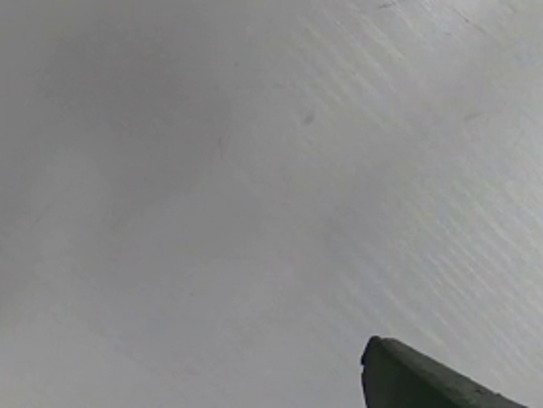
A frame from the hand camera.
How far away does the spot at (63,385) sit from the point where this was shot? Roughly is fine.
roughly 9 inches
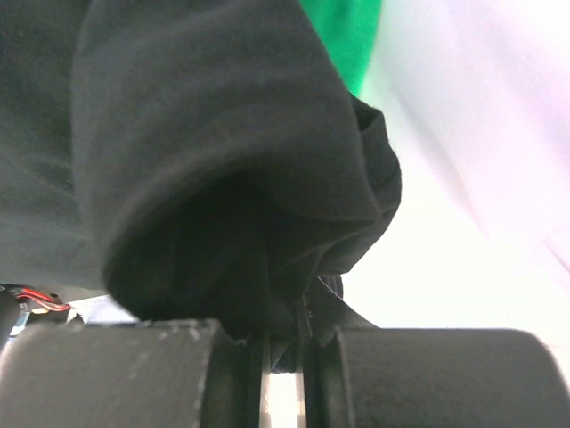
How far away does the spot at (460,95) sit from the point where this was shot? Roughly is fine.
roughly 8 inches
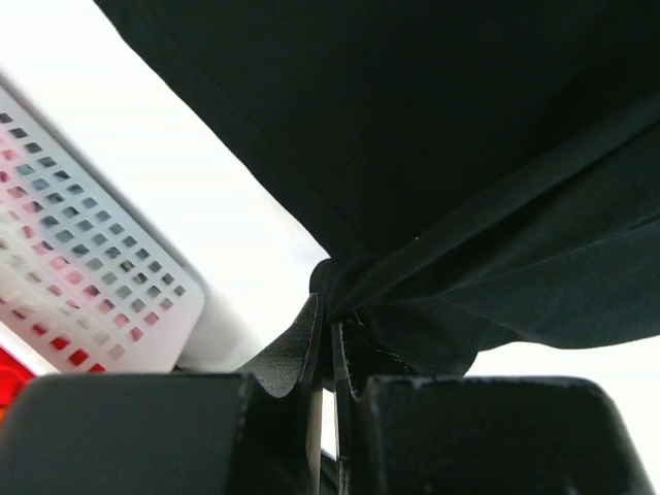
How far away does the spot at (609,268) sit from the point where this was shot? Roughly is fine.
roughly 6 inches
